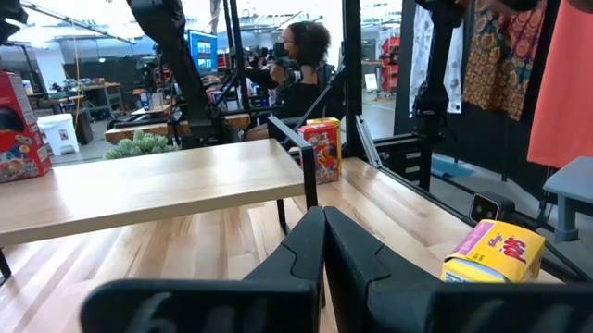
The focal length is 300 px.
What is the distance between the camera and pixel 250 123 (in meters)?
1.851

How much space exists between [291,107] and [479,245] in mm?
1749

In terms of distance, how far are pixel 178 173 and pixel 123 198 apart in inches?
2.67

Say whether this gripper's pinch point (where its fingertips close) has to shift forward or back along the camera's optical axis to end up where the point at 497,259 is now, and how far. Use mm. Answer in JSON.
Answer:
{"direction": "forward", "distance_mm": 75}

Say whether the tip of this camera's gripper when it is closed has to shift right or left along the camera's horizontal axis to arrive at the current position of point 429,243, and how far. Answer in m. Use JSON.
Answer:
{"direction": "right", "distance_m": 0.174}

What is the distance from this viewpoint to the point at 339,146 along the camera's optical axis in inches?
25.66

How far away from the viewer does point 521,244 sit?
0.653 ft

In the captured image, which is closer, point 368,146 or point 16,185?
point 16,185

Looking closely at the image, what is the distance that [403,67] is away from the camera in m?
3.343

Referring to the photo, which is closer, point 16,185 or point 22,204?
point 22,204

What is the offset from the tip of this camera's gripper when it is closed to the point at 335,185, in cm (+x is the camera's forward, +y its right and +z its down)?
(53.1, 7.0, 1.6)

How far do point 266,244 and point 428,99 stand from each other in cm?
61.0

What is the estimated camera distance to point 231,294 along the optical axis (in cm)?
3.5

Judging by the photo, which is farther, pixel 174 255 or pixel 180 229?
pixel 180 229

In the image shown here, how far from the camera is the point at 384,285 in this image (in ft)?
0.181

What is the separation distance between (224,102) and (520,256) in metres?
2.085

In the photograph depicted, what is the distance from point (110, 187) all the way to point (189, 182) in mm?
83

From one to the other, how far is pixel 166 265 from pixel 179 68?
385 mm

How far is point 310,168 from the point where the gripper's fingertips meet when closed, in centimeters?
16.1

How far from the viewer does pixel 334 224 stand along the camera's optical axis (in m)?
0.087

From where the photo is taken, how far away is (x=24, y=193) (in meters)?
0.306

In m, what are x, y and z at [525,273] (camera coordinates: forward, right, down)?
(0.184, 0.141, 0.065)

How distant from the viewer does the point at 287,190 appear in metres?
0.275

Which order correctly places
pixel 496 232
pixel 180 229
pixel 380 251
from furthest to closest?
pixel 180 229 → pixel 496 232 → pixel 380 251

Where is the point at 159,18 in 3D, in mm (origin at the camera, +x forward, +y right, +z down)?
(525, -245, -267)

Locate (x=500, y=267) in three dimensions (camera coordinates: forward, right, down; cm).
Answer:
(18.0, 12.2, 6.0)

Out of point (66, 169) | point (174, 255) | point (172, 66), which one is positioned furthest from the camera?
point (172, 66)
